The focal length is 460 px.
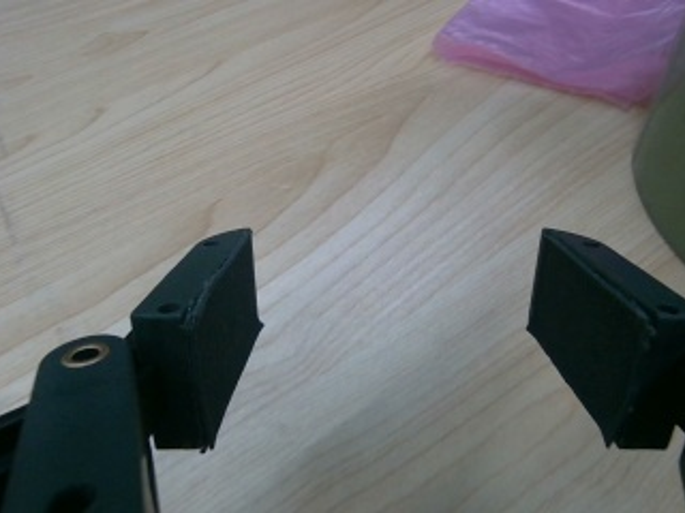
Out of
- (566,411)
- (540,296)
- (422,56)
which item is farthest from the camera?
(422,56)

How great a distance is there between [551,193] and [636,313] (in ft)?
0.37

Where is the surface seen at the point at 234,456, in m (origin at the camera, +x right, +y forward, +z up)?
(-0.029, 0.124, -0.053)

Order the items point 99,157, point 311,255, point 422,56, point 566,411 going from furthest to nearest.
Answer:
point 422,56, point 99,157, point 311,255, point 566,411

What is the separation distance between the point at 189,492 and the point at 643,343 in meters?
0.11

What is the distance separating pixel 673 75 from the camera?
0.15m

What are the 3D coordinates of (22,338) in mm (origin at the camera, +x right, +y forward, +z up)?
(-102, 150, -26)

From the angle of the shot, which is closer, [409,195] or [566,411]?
[566,411]

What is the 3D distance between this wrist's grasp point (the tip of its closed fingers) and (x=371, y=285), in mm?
42

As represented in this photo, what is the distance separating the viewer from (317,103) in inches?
8.55

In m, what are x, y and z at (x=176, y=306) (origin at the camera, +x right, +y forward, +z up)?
(-0.026, 0.074, -0.008)

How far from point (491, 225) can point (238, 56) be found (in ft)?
0.55

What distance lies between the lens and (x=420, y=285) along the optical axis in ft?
0.50

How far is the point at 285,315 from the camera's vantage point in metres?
0.15

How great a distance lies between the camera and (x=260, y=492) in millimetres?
118

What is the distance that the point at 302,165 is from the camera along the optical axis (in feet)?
0.63

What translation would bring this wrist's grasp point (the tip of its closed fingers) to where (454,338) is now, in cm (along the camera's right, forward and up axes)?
(2.0, 2.8, -1.9)

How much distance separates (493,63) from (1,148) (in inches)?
9.27

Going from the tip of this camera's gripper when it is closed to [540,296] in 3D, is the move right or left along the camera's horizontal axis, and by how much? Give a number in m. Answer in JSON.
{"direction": "right", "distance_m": 0.029}

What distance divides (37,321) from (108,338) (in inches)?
4.04

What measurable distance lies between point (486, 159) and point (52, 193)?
6.99 inches

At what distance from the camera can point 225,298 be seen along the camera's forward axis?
86 millimetres

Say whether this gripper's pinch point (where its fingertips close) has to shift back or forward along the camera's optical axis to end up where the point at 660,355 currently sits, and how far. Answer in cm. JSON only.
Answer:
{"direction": "back", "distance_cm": 4.4}

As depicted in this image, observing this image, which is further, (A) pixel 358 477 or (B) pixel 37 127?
(B) pixel 37 127

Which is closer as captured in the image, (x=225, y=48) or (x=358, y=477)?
(x=358, y=477)

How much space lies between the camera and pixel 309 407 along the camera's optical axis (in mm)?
130

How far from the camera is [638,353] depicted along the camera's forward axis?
0.228 ft
